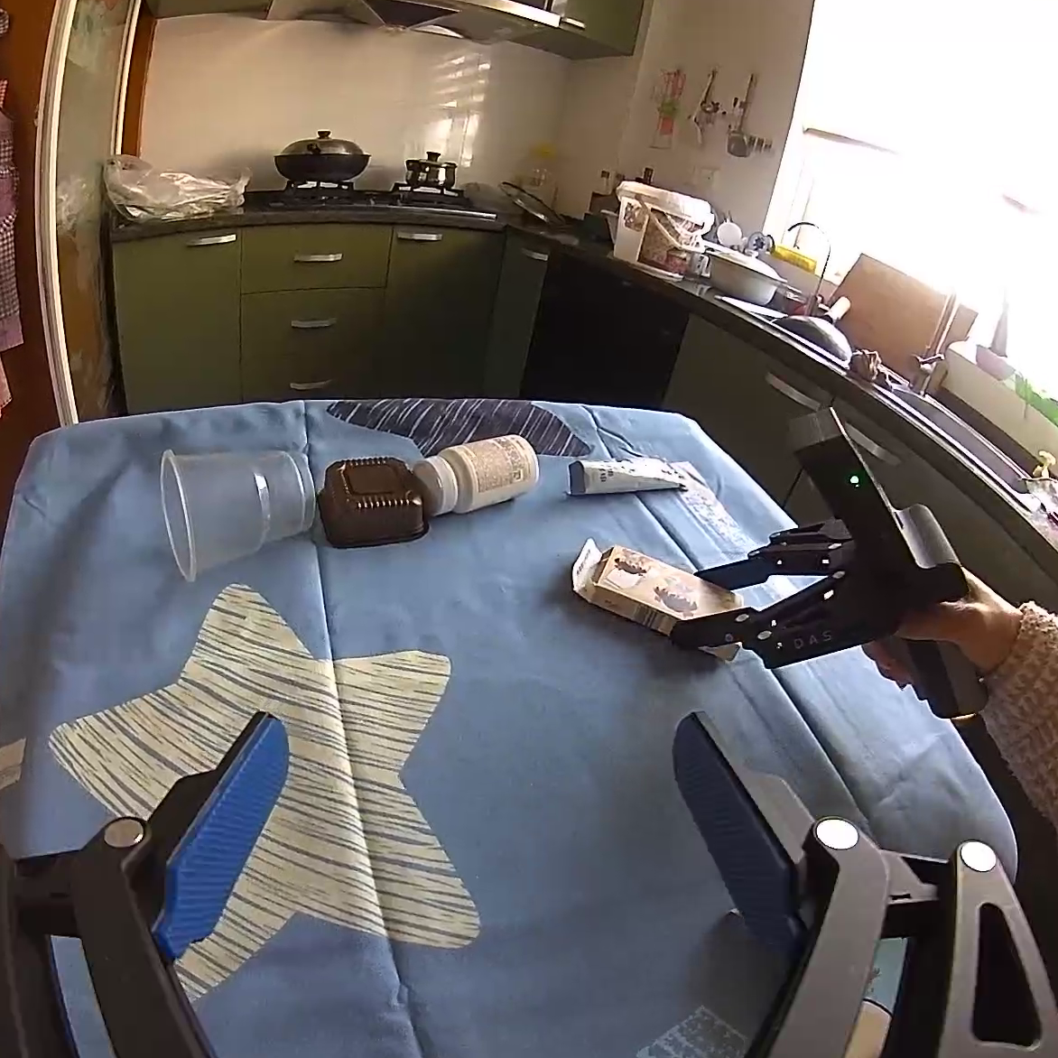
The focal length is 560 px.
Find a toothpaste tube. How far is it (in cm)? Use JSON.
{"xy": [646, 471], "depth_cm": 44.7}
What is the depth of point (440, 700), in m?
0.273
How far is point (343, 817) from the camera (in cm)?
21.5
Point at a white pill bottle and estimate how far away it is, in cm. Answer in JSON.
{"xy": [461, 479], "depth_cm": 36.4}
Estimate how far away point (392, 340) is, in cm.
173.5
